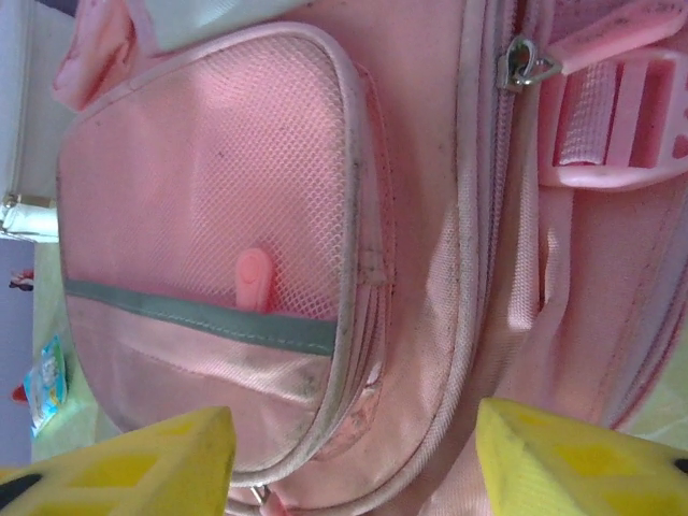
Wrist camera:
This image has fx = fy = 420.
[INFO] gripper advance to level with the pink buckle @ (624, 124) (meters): 0.034
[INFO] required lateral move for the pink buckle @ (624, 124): right
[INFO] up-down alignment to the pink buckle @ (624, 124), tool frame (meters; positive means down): -0.060
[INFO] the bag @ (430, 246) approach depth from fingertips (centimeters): 3.5
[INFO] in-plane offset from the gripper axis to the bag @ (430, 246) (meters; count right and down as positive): 0.021, -0.028
